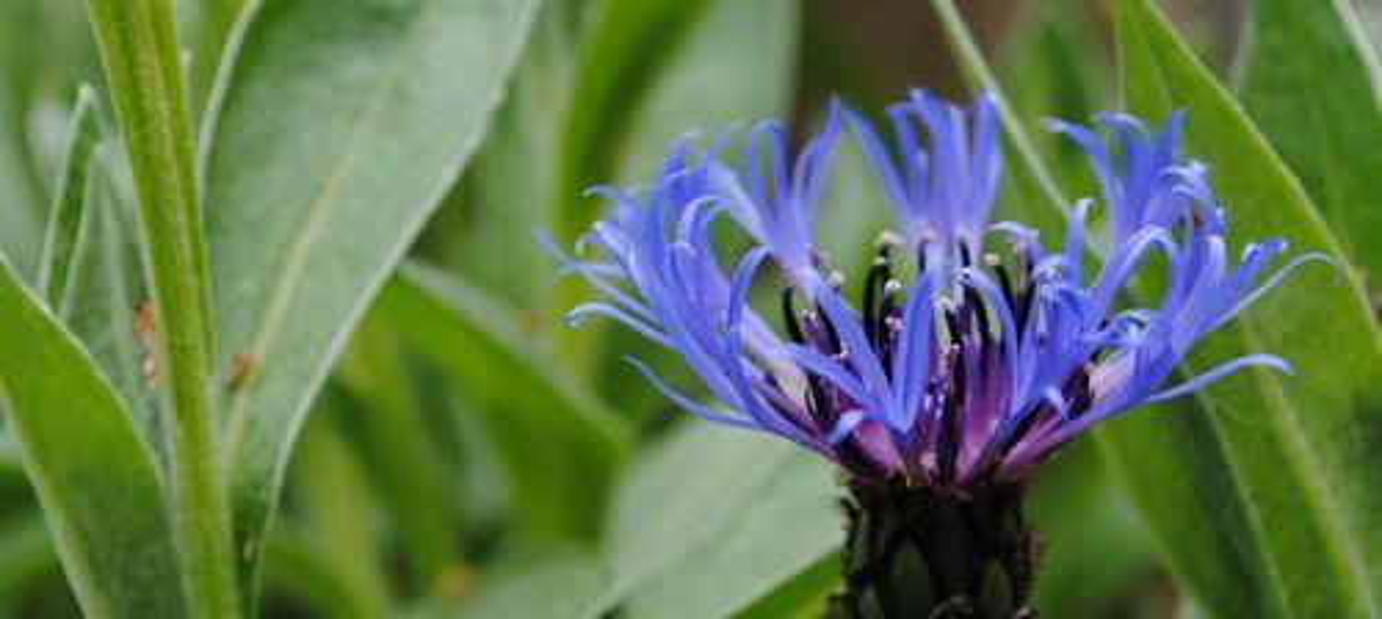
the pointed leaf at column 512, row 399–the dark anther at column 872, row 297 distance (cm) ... 7
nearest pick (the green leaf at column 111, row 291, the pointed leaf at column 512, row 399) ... green leaf
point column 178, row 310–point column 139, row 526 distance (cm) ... 2
